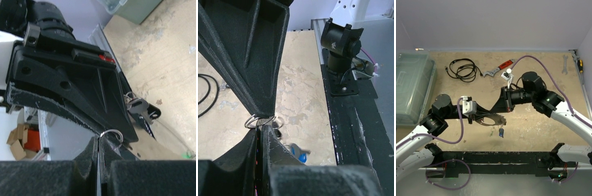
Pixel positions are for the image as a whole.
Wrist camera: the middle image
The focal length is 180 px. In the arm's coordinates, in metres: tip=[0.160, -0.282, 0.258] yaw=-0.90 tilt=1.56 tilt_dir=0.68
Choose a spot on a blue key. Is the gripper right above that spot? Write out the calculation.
Blue key: pixel (299, 149)
Spot straight below the gripper: (262, 128)
Offset right in the picture ≈ 0.030 m
Offset up in the picture ≈ 0.087 m (measured in the arm's xy plane; from this camera angle, the point appears below the landing spot)
Picture right, in the arm's axes = (cos(yaw), sin(yaw)) = (cos(-0.90), sin(-0.90)) = (0.622, -0.783)
Picture up, in the arm's axes = (-sin(yaw), cos(yaw)) = (0.783, 0.622)
Move = offset right × picture right + offset up × picture up = 0.030 × (0.622, -0.783) + 0.087 × (0.783, 0.622) = (0.087, 0.031) m
New position = tip + move = (0.160, -0.282) + (0.087, 0.031) = (0.247, -0.251) m
Distance to move = √(0.087² + 0.031²) = 0.092 m
Lined up (within 0.02 m)? 0.092 ≥ 0.02, so no
